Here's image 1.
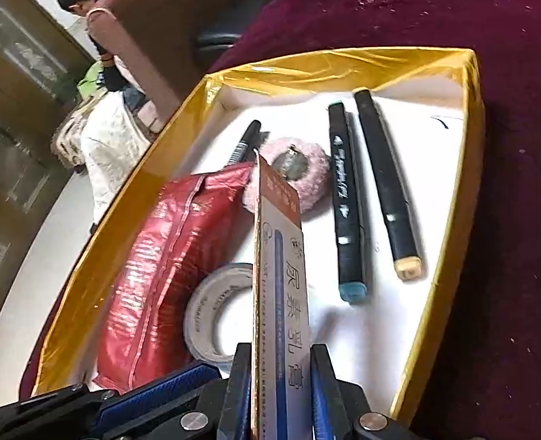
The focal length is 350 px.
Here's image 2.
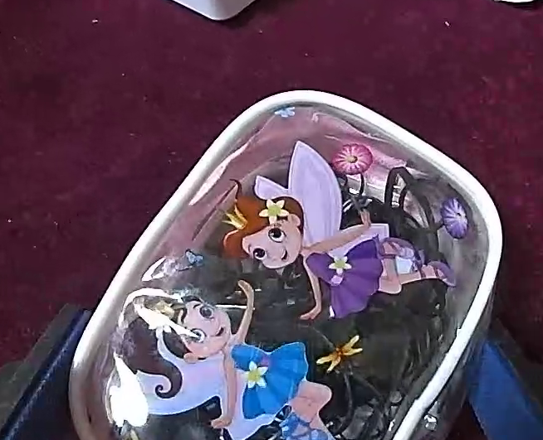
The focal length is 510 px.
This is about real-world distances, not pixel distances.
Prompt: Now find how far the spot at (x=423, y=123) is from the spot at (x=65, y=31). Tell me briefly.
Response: Around 0.160 m, point to point.

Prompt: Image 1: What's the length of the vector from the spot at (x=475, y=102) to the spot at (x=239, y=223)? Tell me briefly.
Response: ~0.161 m

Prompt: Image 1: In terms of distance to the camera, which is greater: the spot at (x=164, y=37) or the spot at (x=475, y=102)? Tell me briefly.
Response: It's the spot at (x=164, y=37).

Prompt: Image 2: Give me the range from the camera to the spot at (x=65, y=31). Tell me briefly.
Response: Its depth is about 0.206 m.

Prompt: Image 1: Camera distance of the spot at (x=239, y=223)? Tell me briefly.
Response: Somewhere near 0.222 m.

